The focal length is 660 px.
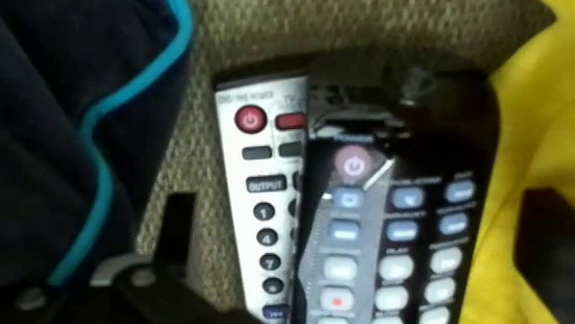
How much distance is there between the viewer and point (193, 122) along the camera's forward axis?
18.9cm

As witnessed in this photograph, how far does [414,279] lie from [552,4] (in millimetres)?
74

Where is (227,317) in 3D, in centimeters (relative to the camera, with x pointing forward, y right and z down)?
(9.9, -0.9, 2.3)

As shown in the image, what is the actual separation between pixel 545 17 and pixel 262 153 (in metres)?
0.085

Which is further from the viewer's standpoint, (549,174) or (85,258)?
(549,174)

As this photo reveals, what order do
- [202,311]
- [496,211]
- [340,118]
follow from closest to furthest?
[202,311] → [340,118] → [496,211]

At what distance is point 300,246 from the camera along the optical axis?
171 mm

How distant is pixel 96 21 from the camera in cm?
14.7

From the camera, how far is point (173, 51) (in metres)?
0.157

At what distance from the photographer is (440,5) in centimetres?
17.6

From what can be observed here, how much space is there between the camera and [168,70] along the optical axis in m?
0.157

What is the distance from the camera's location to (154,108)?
0.158m

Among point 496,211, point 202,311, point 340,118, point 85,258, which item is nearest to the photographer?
point 202,311

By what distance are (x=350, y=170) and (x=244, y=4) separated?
5.3cm

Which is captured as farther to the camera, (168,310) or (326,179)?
(326,179)

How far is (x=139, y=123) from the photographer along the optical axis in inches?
6.08

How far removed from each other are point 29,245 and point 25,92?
0.108ft

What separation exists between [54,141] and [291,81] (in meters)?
0.069

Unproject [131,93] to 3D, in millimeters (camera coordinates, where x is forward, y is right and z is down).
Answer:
(150, -36, -16)

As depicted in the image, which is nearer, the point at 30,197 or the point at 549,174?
the point at 30,197

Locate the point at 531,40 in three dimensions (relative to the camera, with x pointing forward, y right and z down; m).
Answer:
(0.174, 0.063, -0.032)

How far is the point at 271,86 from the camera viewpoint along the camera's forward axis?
6.97 inches
